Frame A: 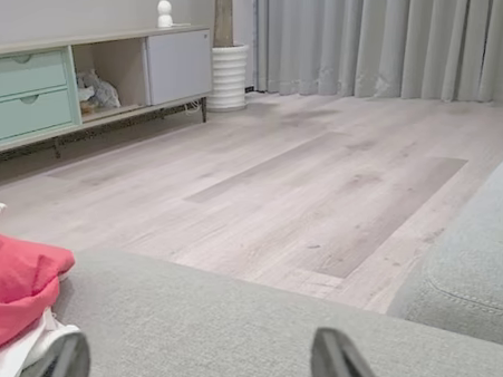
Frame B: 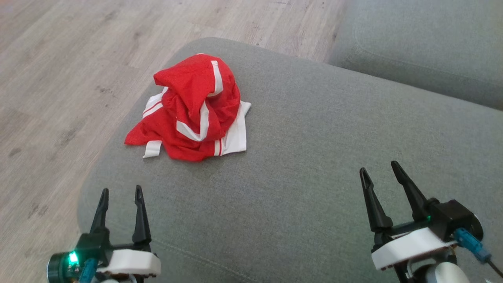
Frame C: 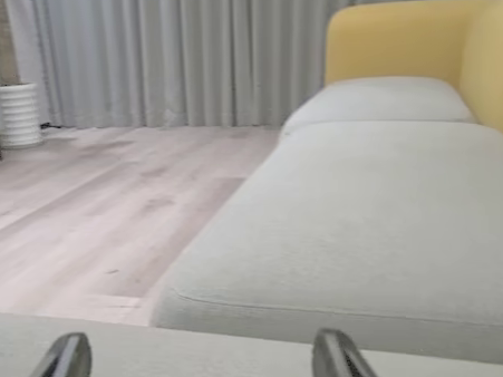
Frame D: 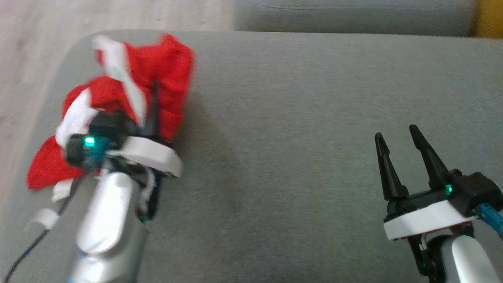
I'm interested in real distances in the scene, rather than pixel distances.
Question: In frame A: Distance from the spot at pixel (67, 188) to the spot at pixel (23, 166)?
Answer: 0.48 meters.

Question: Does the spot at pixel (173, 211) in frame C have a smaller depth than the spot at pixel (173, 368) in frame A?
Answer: No.

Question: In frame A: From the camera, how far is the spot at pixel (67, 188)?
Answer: 2.15 meters.

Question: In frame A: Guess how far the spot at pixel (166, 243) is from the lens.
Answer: 1.57 meters.

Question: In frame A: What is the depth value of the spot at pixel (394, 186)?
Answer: 2.00 meters.

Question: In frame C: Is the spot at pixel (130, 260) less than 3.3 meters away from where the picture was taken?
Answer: Yes.

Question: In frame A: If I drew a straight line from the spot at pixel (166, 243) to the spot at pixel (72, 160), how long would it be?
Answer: 1.16 meters.

